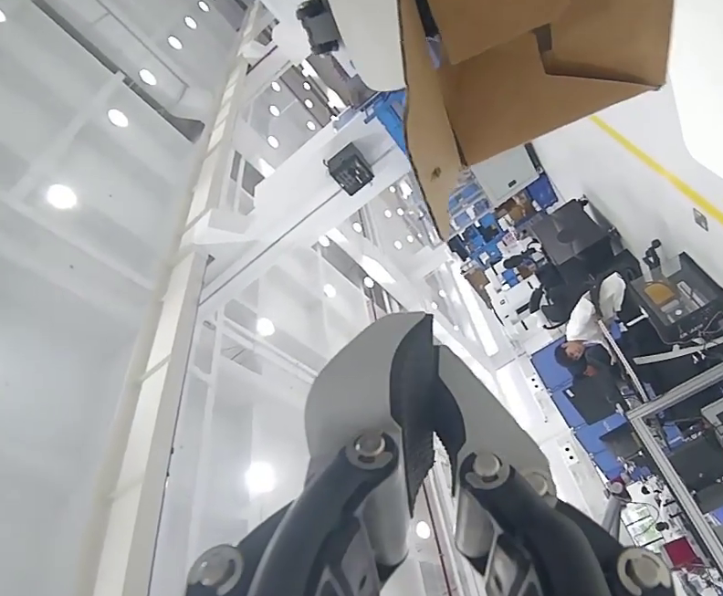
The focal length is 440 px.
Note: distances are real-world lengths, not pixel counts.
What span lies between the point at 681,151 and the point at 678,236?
2.781 feet

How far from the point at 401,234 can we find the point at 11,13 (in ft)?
28.167

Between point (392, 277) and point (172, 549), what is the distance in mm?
6462

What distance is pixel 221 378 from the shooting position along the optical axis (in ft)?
27.963

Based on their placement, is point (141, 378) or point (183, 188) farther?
point (183, 188)

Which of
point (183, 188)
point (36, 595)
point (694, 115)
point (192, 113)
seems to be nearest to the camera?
point (694, 115)

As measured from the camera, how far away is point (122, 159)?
9792 millimetres

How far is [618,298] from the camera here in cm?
306.3

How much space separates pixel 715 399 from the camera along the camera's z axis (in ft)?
8.542

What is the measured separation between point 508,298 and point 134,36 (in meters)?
10.752

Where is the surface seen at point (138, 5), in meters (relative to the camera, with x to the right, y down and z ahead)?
(-4.939, -6.498, 10.972)

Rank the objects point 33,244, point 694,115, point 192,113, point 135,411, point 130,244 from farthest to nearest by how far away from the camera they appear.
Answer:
point 192,113, point 130,244, point 33,244, point 135,411, point 694,115

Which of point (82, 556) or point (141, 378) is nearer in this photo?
point (82, 556)

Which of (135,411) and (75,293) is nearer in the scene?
(135,411)

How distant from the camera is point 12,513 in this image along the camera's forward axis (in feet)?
18.972

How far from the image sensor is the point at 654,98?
6.701 feet

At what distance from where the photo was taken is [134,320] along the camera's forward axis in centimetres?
855.5

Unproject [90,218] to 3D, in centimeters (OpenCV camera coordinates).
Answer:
(-487.1, -141.0, 881.9)

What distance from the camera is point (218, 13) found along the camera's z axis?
42.138ft

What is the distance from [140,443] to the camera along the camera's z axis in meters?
6.219

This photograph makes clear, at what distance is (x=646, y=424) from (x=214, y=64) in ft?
44.009

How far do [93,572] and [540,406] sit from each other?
7938 millimetres

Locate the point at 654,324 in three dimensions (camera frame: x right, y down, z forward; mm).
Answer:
(1942, 154, 2638)
